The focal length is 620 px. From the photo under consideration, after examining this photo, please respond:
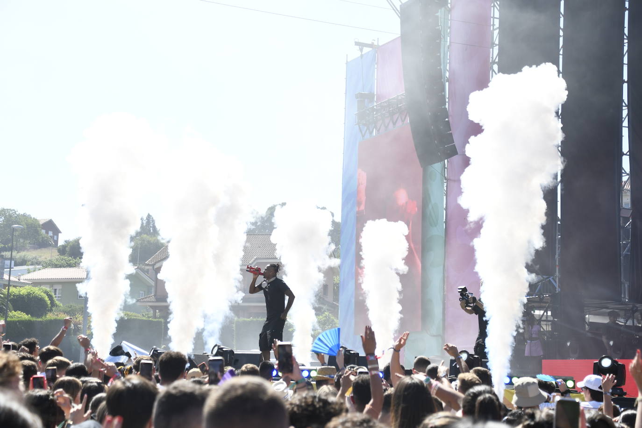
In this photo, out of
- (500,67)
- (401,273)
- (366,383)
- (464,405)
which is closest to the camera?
(464,405)

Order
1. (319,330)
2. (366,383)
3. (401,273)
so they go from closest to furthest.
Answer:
(366,383), (401,273), (319,330)

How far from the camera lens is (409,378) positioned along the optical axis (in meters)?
3.28

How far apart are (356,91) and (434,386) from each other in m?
28.3

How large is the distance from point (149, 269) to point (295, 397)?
6500cm

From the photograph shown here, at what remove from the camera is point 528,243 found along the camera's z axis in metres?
17.3

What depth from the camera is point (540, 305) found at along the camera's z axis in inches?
752

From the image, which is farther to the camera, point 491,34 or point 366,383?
point 491,34

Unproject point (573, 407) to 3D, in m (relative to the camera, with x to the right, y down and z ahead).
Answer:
(0.93, 0.71, 2.29)

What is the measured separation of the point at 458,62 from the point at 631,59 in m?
7.23

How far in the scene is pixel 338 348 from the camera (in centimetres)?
887

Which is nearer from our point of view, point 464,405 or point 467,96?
point 464,405

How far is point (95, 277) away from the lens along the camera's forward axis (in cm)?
1775

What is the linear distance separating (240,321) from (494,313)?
30194 millimetres

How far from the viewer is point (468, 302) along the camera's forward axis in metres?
11.1

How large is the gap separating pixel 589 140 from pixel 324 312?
31516mm

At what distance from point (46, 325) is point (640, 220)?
27027 mm

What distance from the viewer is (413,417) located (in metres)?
3.19

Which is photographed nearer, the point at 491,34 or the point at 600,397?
the point at 600,397

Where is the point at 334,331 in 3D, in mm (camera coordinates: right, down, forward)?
(196, 1724, 9195)

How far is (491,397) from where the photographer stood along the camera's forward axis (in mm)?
3281

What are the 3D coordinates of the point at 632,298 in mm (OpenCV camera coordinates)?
(8740, 2367, 17516)

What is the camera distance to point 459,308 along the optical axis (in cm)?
2312
